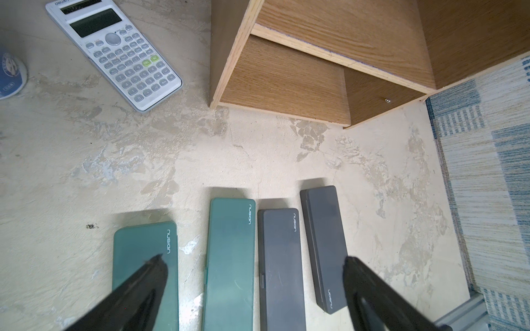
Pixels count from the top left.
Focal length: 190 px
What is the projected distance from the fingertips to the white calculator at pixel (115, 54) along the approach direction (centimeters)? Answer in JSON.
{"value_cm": 22.7}
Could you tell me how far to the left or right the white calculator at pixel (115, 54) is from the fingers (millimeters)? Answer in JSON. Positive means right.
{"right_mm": -194}
